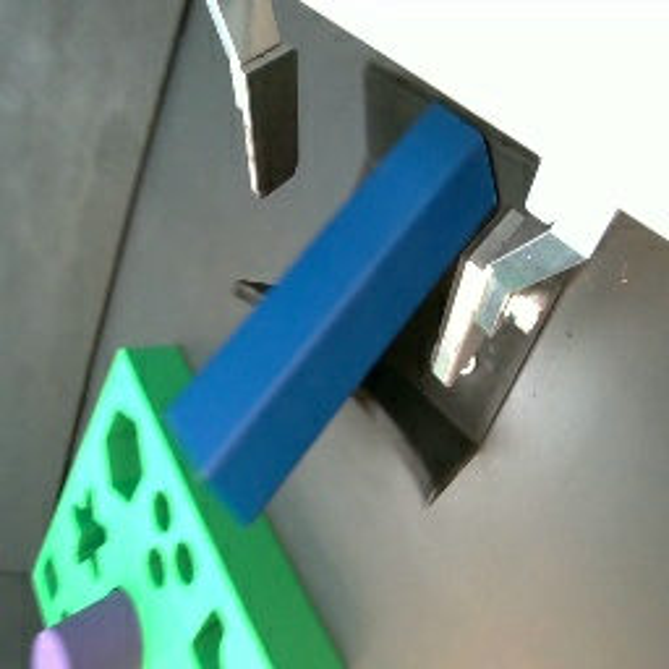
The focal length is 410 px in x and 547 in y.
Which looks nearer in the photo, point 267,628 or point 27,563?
point 267,628

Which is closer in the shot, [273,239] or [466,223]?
[466,223]

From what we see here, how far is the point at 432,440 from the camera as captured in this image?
0.183 metres

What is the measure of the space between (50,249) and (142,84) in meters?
0.141

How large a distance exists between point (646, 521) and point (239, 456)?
17.5 centimetres

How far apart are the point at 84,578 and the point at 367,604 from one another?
24.3 centimetres

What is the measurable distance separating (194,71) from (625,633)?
1.267 ft

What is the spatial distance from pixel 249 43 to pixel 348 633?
9.82 inches

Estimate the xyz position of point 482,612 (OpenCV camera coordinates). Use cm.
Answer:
(8.2, 10.9, 21.3)

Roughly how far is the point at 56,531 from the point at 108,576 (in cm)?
8.6

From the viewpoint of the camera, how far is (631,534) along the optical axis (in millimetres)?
179

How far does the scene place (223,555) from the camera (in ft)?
0.831

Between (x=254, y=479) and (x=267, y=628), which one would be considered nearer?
(x=254, y=479)

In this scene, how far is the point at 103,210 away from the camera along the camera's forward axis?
0.367 meters

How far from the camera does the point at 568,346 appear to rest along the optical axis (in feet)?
0.627

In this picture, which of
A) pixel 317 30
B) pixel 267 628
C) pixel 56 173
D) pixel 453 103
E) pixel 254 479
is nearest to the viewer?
pixel 254 479

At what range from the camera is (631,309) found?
0.584 ft

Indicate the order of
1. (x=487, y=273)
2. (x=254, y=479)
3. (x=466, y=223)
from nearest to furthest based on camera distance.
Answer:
1. (x=487, y=273)
2. (x=254, y=479)
3. (x=466, y=223)

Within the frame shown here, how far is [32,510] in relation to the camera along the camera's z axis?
1.488 feet

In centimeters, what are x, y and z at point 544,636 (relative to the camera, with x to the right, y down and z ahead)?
(10.6, 10.9, 19.7)

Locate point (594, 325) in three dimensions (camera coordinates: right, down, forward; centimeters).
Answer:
(12.3, -0.4, 18.6)

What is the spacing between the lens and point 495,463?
0.209 metres

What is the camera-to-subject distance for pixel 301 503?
277mm
